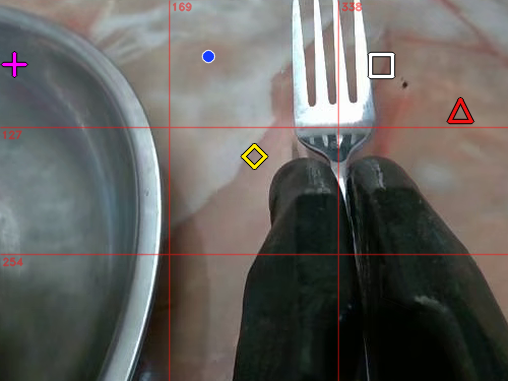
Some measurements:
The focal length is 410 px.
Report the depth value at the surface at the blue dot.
About 6.6 inches.
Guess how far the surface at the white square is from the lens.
6.2 inches or so.
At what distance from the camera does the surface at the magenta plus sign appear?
It's roughly 5.7 inches from the lens.
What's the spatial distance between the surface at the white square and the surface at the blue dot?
2.8 inches
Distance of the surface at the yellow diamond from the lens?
That's 5.4 inches.
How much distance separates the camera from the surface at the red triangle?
About 5.6 inches from the camera.
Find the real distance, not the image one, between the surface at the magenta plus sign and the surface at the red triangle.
Roughly 6.2 inches.
